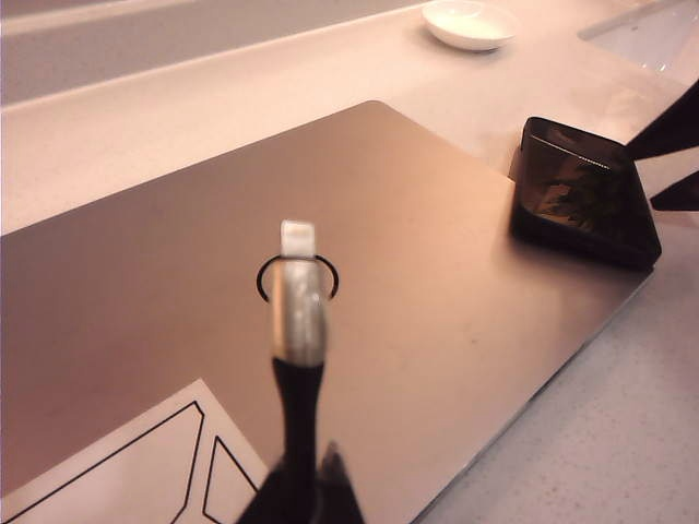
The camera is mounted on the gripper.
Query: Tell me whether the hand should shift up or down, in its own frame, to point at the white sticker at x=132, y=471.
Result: down
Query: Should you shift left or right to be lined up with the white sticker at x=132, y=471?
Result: left
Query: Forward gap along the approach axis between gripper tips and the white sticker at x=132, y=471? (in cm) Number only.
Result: 5.3
